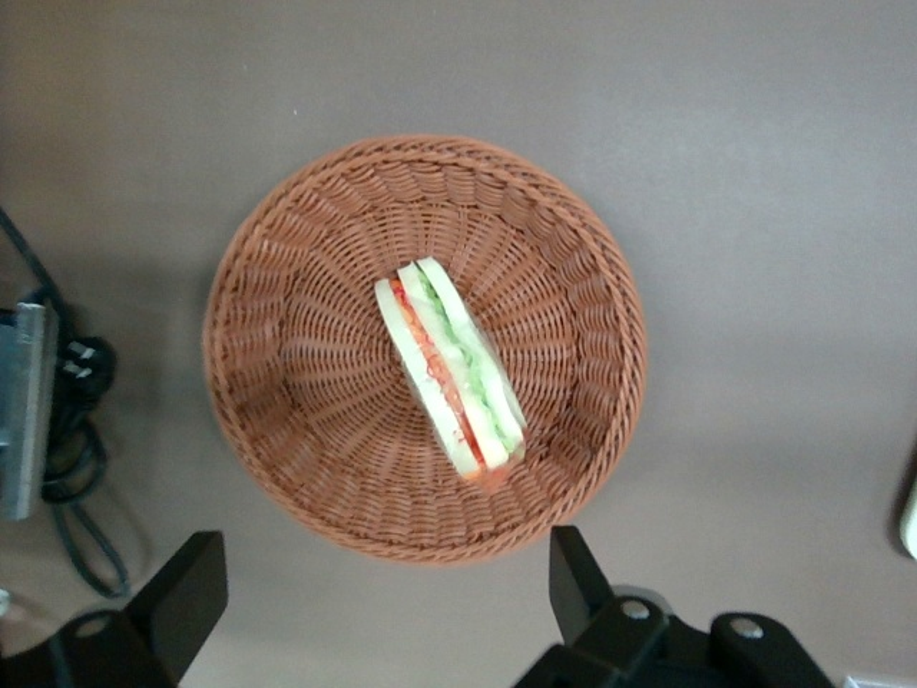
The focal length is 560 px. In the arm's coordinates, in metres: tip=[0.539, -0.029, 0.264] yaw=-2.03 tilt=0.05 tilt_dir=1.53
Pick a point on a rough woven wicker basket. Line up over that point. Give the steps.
Rough woven wicker basket: at (333, 359)
Going straight down, the gripper lands at: (452, 393)
Gap right in the picture ~ -0.093 m
Gap up in the picture ~ 0.002 m
Picture right, in the arm's axes = (cos(yaw), sin(yaw)) = (cos(-2.03), sin(-2.03)) = (-0.443, -0.896)
Picture up, in the arm's axes = (-sin(yaw), cos(yaw)) = (0.896, -0.443)
Move = gap right * picture right + gap up * picture up = -0.093 * (-0.443, -0.896) + 0.002 * (0.896, -0.443) = (0.043, 0.082) m
Goal = tip + move = (0.539, -0.029) + (0.043, 0.082) = (0.582, 0.053) m
Distance to move = sqrt(0.043**2 + 0.082**2) = 0.093 m
Lined up before the move (within 0.02 m)? 0.093 >= 0.02, so no
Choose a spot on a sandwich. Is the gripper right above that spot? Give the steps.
Sandwich: at (450, 369)
Going straight down, the gripper lands at: (452, 393)
Gap right in the picture ~ -0.002 m
Gap up in the picture ~ 0.011 m
Picture right, in the arm's axes = (cos(yaw), sin(yaw)) = (cos(-2.03), sin(-2.03)) = (-0.443, -0.896)
Picture up, in the arm's axes = (-sin(yaw), cos(yaw)) = (0.896, -0.443)
Move = gap right * picture right + gap up * picture up = -0.002 * (-0.443, -0.896) + 0.011 * (0.896, -0.443) = (0.011, -0.003) m
Goal = tip + move = (0.539, -0.029) + (0.011, -0.003) = (0.550, -0.032) m
Distance to move = sqrt(0.011**2 + (-0.003)**2) = 0.011 m
Lined up (within 0.02 m)? 0.011 < 0.02, so yes
